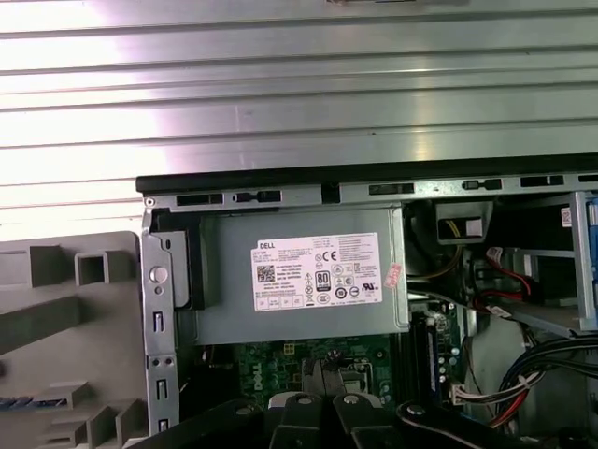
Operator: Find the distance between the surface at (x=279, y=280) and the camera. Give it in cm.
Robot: Around 22.4 cm.
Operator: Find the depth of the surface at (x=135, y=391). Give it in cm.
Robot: Around 36.7 cm.
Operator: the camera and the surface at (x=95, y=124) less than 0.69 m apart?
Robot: Yes.
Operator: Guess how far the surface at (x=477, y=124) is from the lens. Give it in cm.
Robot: 38.8 cm from the camera.
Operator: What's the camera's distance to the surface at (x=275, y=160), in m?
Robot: I'd estimate 0.383 m.
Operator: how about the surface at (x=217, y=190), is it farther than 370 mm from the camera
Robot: No.
